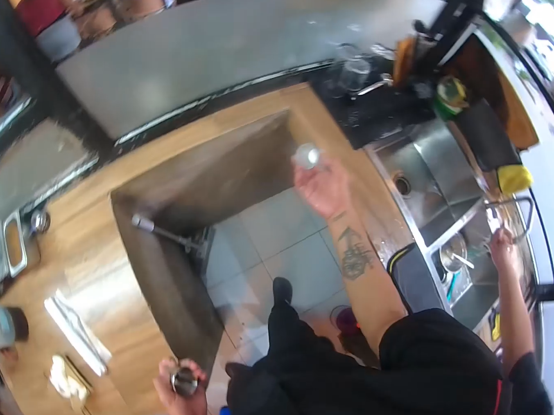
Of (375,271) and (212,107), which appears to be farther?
(212,107)

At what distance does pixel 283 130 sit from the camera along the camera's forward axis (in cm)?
79.5

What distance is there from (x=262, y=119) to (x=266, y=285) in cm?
103.5

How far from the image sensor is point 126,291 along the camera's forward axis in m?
0.531

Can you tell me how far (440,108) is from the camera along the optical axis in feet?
2.520

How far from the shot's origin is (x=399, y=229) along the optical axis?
654 millimetres

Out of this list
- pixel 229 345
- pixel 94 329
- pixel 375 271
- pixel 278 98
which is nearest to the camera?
pixel 375 271

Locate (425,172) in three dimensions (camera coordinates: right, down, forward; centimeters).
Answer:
(62.8, -15.4, 92.6)

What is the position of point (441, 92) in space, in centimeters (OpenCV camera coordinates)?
(61.8, -43.8, 72.4)

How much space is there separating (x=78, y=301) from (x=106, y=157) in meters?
0.416

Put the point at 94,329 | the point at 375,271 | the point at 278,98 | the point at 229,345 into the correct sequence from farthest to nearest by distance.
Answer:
the point at 229,345
the point at 278,98
the point at 94,329
the point at 375,271

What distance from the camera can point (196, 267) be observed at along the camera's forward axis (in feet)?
4.304

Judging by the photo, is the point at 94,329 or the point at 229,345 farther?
the point at 229,345

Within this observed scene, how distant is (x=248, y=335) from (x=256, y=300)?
0.223 m

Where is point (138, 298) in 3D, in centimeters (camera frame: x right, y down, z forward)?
(-34.6, 22.5, 53.2)

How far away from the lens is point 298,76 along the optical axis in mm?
717

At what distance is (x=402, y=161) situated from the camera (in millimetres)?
941

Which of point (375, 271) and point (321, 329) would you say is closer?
point (375, 271)

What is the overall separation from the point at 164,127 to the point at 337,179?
0.473 metres

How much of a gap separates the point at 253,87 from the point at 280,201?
0.970 meters

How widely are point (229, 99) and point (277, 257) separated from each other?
3.472ft

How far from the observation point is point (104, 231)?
56.4 cm

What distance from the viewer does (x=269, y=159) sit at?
970 millimetres
